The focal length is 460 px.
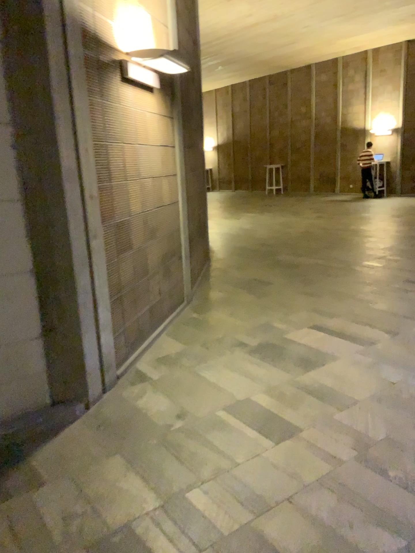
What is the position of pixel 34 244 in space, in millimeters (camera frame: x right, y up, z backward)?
(-948, 145, -2553)

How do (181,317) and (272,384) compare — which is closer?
(272,384)

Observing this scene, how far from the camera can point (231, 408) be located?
2.72m

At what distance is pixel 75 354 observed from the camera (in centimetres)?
269

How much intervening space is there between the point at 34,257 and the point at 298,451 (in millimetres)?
1731

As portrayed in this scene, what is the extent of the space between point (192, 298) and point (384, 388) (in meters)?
2.45

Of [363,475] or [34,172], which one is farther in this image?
[34,172]

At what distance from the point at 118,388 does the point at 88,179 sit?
4.40 ft

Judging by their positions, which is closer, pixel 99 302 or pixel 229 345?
pixel 99 302

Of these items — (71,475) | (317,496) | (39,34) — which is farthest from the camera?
(39,34)

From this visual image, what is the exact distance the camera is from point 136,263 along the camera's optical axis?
3.47m

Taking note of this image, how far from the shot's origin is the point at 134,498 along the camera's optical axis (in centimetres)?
200

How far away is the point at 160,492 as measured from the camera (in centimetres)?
204

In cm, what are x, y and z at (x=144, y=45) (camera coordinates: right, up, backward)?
(-48, 175, -360)

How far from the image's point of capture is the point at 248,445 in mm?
2355

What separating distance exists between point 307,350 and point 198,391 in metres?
0.98

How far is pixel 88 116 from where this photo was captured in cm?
275

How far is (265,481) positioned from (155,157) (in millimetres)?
2729

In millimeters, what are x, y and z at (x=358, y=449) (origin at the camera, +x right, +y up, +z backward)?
(745, -876, -2266)

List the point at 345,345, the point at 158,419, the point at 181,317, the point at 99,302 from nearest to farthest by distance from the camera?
the point at 158,419, the point at 99,302, the point at 345,345, the point at 181,317

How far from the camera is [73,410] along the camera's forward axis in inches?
106

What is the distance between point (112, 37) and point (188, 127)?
193cm

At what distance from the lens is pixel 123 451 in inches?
92.4
